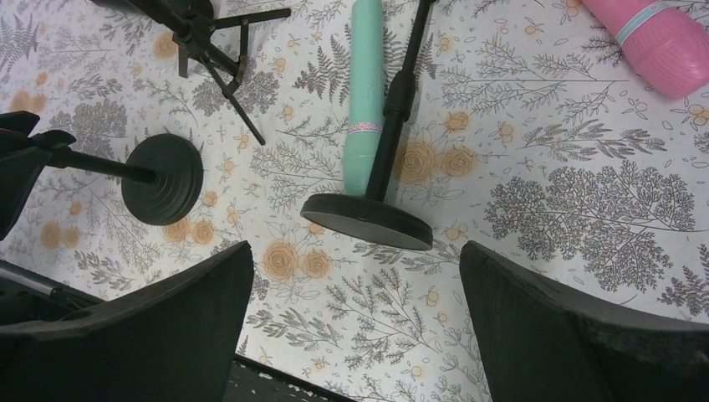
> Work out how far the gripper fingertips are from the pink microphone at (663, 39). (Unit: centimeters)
about 29.1 cm
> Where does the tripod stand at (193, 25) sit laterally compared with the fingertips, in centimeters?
15.3 cm to the left
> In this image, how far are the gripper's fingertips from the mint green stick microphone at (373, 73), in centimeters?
about 24.3 cm
